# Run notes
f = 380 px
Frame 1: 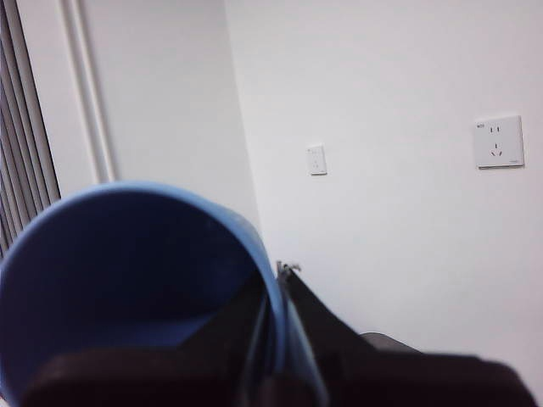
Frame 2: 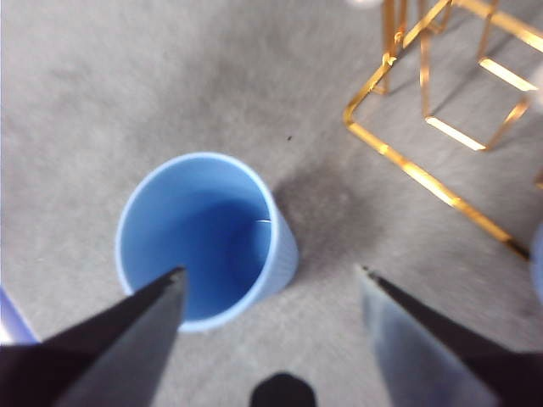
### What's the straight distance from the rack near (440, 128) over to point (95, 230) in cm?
27.9

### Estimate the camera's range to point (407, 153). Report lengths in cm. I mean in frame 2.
26.6

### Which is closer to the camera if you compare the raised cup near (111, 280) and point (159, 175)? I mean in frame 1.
raised cup near (111, 280)

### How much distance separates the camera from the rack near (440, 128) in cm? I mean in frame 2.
26.4

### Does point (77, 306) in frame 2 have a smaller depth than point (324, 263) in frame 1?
yes

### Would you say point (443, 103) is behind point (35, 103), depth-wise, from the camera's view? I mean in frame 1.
no

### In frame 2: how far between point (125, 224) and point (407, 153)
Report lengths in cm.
18.8

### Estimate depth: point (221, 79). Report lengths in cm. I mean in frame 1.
120.6

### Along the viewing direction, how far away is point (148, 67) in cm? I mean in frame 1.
109.7

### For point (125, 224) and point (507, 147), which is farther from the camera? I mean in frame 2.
point (507, 147)

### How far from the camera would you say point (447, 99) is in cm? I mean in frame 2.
26.7

